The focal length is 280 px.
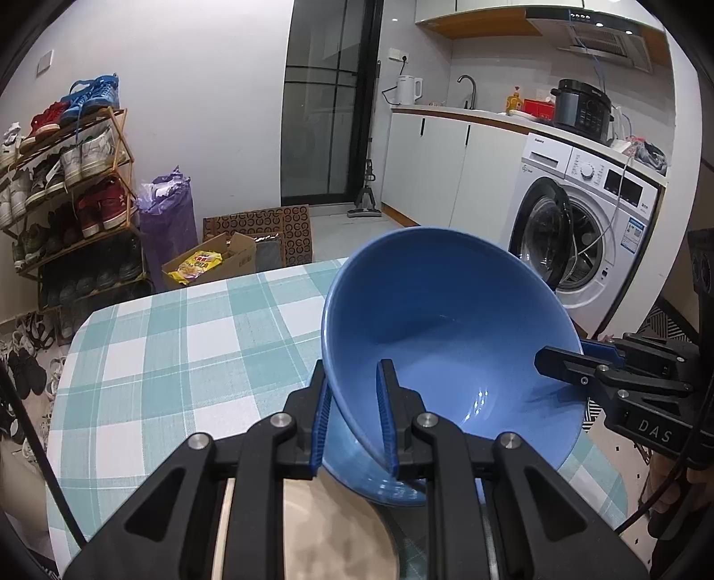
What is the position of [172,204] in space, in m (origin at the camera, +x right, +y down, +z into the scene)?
(-0.561, -0.285, 0.674)

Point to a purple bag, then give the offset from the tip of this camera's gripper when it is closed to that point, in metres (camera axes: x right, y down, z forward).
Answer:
(167,219), offset (-0.594, -0.280, 0.564)

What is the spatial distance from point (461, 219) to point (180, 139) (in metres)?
1.460

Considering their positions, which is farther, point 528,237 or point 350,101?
point 350,101

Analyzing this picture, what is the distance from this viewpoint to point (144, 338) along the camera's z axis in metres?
0.327

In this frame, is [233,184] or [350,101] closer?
[233,184]

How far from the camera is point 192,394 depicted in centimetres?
27.3

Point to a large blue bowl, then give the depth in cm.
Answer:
(451, 338), 19.8 cm

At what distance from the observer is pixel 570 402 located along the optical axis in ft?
0.408

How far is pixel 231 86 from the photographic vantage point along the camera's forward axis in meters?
0.767

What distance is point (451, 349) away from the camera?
7.68 inches

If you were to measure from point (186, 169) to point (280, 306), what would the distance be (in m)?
0.913

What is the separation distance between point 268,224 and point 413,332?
3.602 ft

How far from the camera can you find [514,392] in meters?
0.164

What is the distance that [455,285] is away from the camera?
195 millimetres

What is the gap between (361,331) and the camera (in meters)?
0.161

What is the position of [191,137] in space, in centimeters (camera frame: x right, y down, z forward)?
(-65.4, -63.7, 81.8)

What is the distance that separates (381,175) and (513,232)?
1.286 meters

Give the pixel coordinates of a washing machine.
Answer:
(575, 227)

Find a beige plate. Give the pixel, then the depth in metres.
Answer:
(330,531), 0.166 metres

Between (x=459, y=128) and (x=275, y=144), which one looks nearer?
(x=275, y=144)
